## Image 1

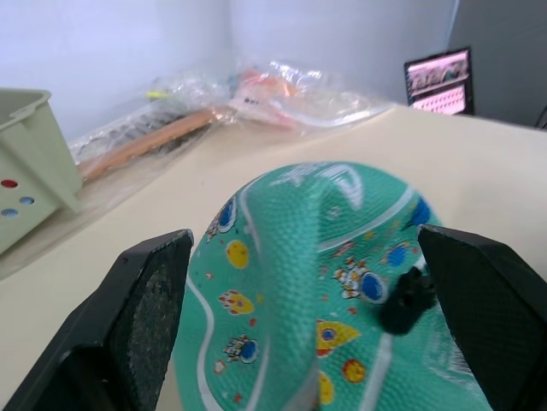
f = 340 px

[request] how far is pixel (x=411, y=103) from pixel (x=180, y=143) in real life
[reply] 72.3 centimetres.
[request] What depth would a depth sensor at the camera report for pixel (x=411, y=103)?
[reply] 94.3 centimetres.
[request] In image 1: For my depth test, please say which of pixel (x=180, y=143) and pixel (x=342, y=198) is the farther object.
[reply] Pixel (x=180, y=143).
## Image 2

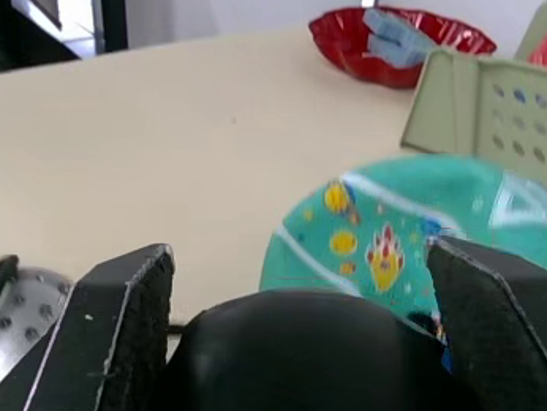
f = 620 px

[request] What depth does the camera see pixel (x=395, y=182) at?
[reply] 29.4 centimetres.
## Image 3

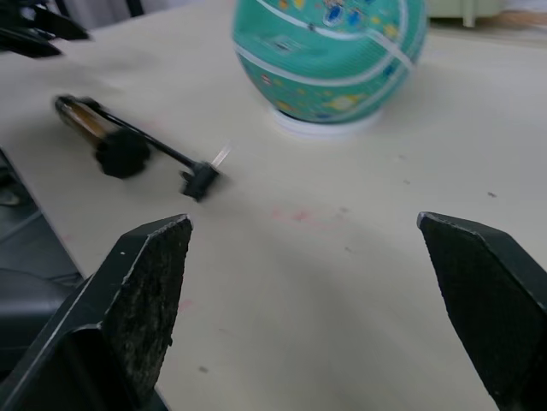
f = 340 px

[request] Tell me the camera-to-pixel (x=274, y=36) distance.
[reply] 26.4 centimetres.
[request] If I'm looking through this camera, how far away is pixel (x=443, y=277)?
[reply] 8.8 centimetres.
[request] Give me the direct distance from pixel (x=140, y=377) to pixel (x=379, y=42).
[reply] 25.1 centimetres.
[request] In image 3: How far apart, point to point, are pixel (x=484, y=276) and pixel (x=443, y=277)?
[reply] 1.9 centimetres.
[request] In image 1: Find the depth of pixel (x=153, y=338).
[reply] 7.1 centimetres.
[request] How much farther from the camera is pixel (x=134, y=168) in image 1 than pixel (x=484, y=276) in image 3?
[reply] 36.8 centimetres.
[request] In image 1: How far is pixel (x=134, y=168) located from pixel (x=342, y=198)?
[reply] 37.2 centimetres.
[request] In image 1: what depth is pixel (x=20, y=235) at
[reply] 31.5 centimetres.
